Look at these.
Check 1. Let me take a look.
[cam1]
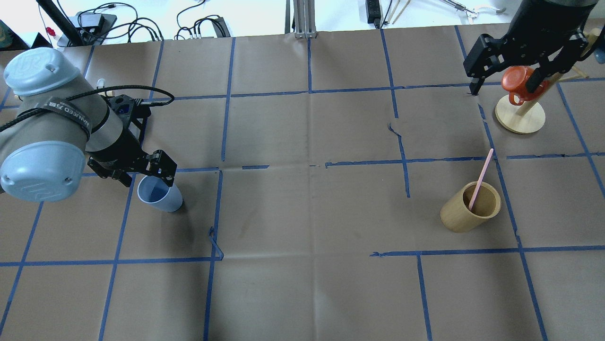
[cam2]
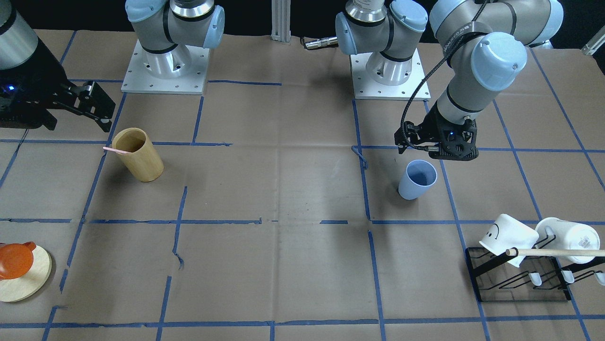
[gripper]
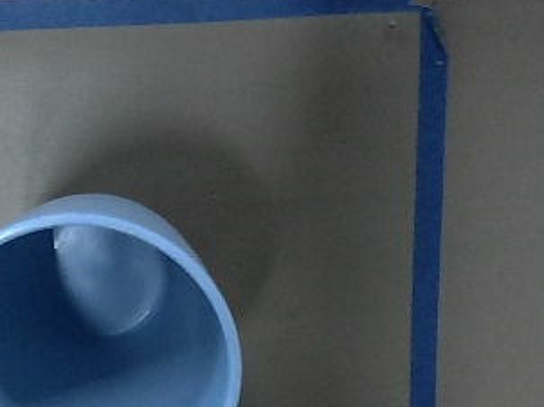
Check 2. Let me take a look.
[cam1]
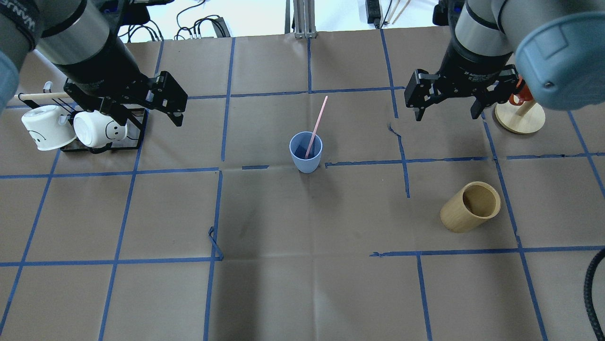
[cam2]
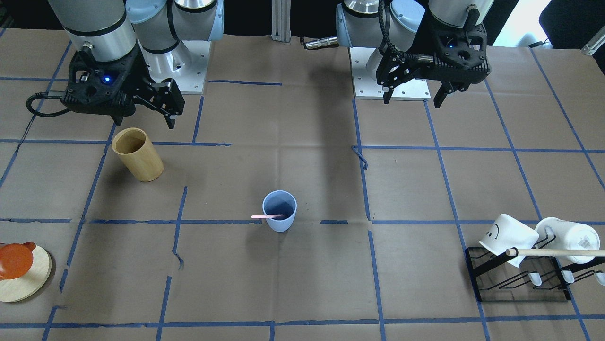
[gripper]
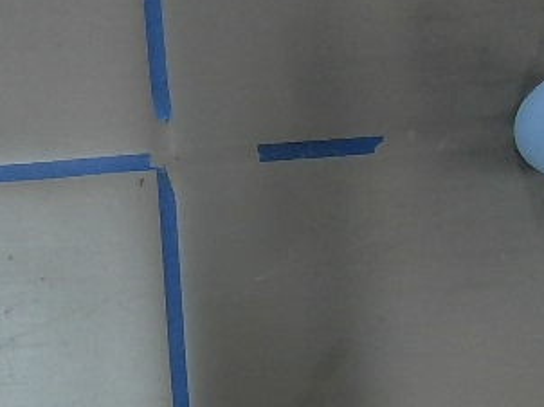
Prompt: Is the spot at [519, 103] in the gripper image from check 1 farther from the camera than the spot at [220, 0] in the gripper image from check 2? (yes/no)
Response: No

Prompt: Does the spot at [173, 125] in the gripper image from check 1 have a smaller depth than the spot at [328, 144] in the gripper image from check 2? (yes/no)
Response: Yes

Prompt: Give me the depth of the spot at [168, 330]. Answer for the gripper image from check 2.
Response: 49.5 centimeters

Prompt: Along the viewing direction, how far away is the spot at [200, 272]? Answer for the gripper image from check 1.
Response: 19.3 centimeters

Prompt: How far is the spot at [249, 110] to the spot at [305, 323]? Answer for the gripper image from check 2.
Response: 13.1 centimeters

